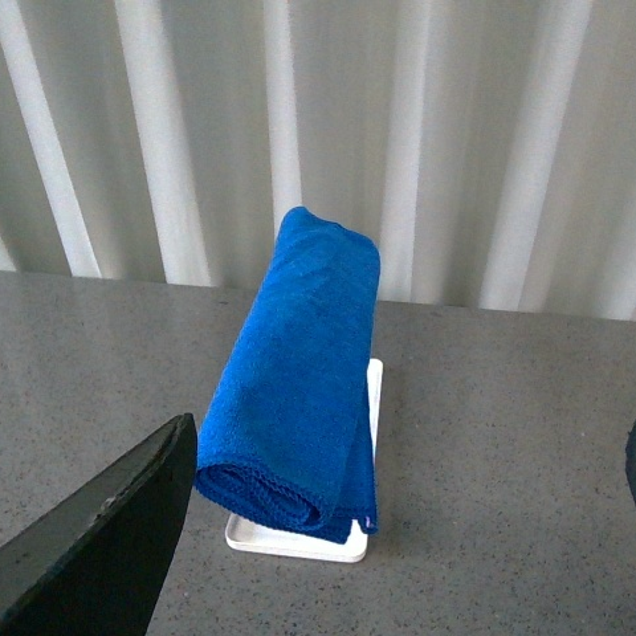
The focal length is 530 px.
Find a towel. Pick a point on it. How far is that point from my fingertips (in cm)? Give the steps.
Where the fingertips would meet: at (405, 437), depth ≈ 10.2 cm
Towel: at (301, 357), depth ≈ 33.4 cm
Forward = object depth - fingertip depth = 33.4 - 10.2 = 23.2 cm
Right of the fingertips ≈ -4.5 cm
Down from the fingertips ≈ -0.2 cm
Straight-line distance = √(forward² + right² + down²) = √(23.2² + (-4.5)² + (-0.2)²) = 23.6 cm
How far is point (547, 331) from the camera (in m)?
0.677
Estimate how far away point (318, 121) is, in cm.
59.7
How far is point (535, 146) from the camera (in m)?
0.582
